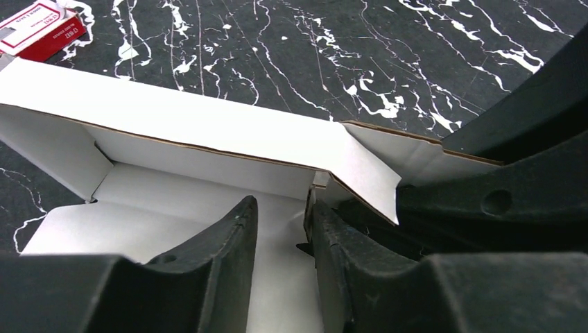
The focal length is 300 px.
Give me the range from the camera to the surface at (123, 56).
8.8 in
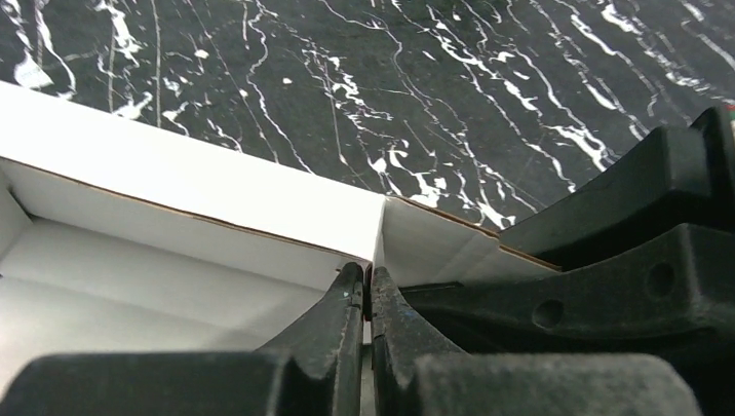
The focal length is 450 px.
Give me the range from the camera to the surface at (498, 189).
9.7 in
